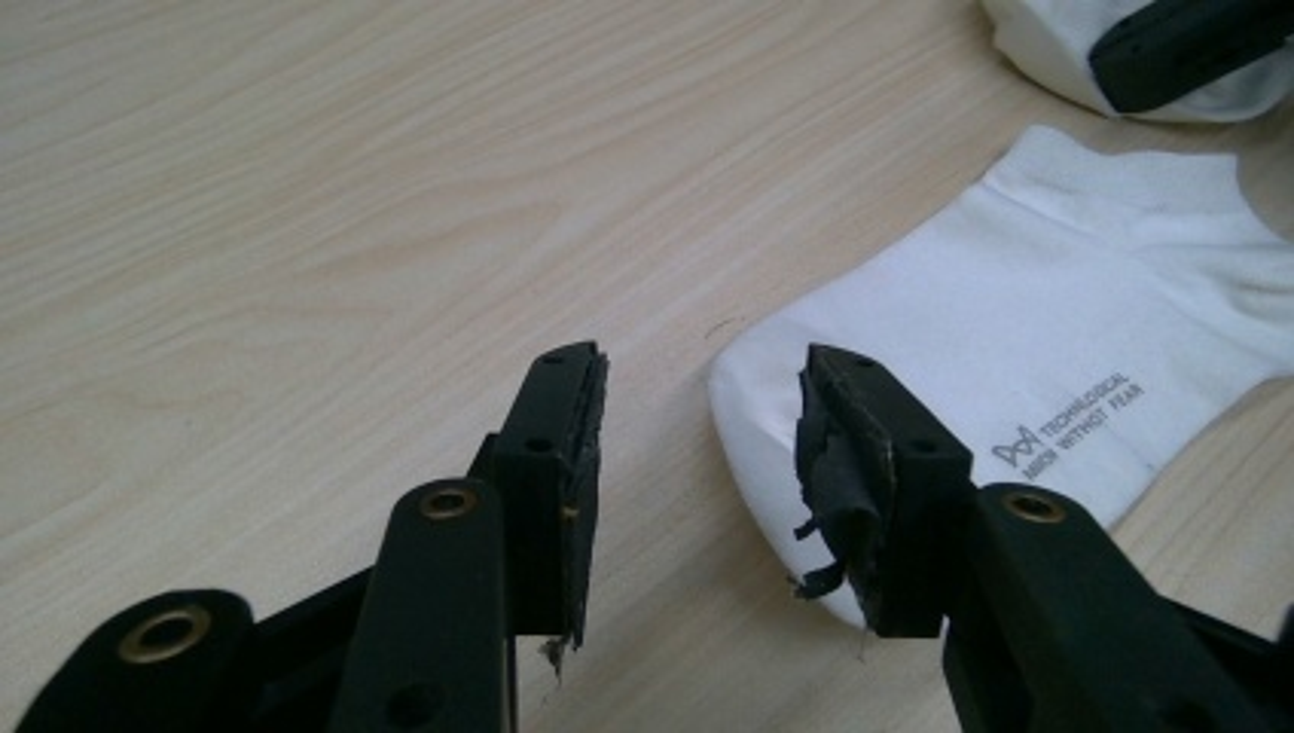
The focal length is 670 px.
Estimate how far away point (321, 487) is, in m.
0.146
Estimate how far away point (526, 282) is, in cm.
17.5
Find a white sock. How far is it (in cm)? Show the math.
Pixel: (1075, 313)
Edges: (916, 229), (1119, 515)
Span in the image = √((1119 - 916)² + (515 - 229)²) = 351 px
True span ≈ 8.7 cm
Depth = focal length × true span / span in the image = 670 × 8.7 / 351 = 16.6 cm
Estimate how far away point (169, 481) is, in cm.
14.6
